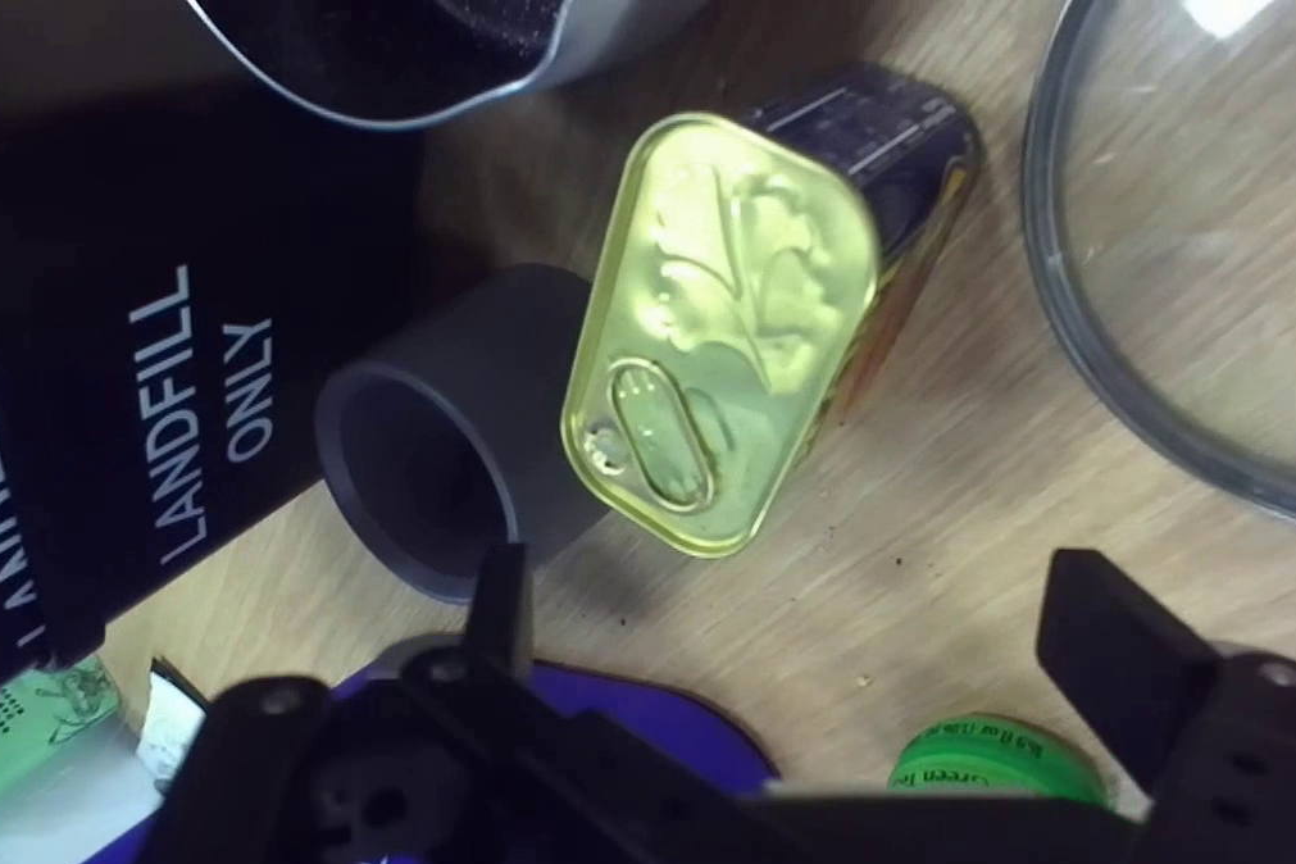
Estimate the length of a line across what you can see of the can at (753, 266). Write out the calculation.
Real size: about 11.4 cm
Endpoints: (628, 517), (853, 66)
Size in pixels = sqrt((853 - 628)^2 + (517 - 66)^2) = 504 px
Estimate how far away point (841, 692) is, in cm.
32.1
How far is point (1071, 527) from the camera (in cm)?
24.7
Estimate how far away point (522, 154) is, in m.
0.309
